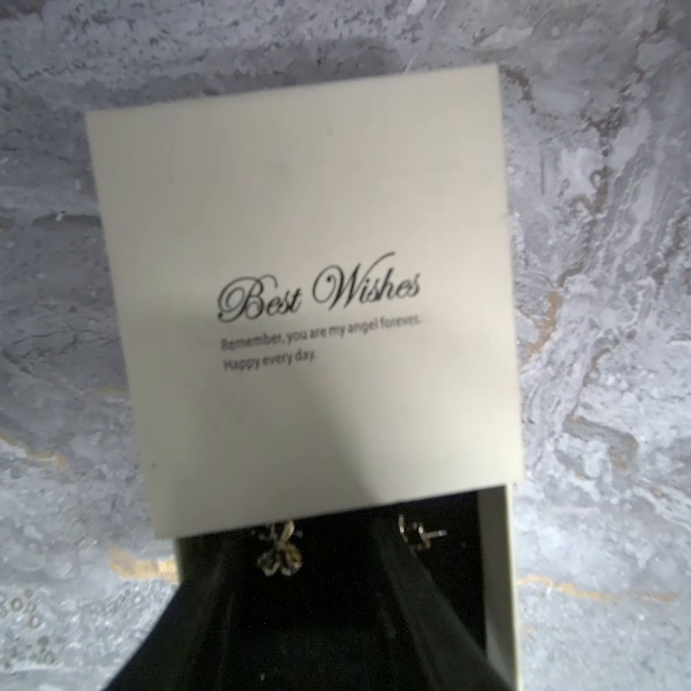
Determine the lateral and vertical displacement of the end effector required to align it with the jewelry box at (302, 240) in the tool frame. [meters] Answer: Left 0.001 meters / up 0.068 meters.
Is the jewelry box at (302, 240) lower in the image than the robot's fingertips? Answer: No.
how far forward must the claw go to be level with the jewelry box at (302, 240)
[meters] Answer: Approximately 0.012 meters.
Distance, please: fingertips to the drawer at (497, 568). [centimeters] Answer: Approximately 5.8 centimeters.
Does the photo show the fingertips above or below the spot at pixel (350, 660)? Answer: Above.
